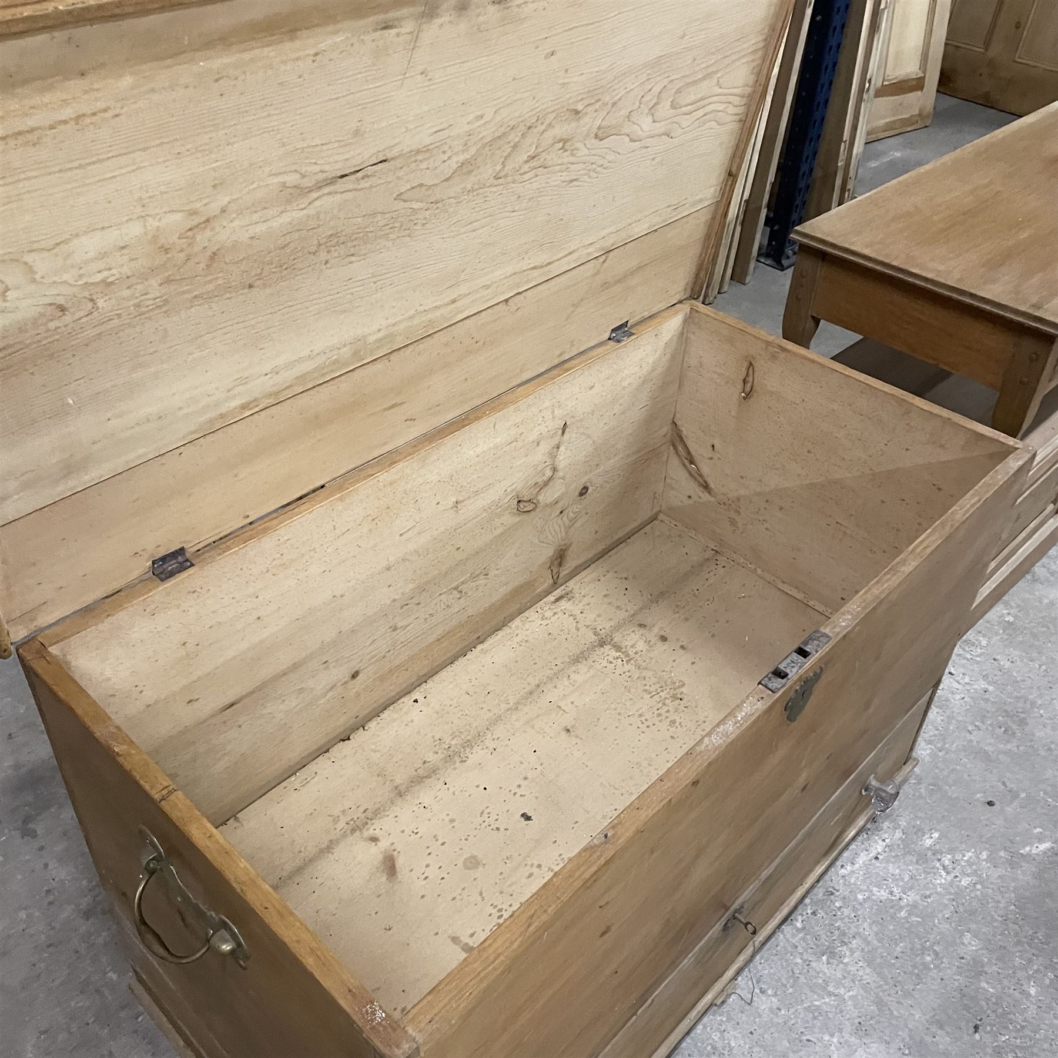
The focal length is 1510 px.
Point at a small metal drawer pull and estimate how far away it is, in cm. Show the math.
Position in the image: (187, 910)
Endpoints: (140, 829), (243, 968)
Size in pixels = sqrt((243 - 140)^2 + (968 - 829)^2) = 173 px
Actual size: about 13.0 cm
Distance from the camera = focal length * actual size / size in pixels = 1510 * 13.0 / 173 = 113.5 cm
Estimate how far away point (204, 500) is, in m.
1.261
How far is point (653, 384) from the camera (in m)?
1.656
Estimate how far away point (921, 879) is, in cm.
159.8
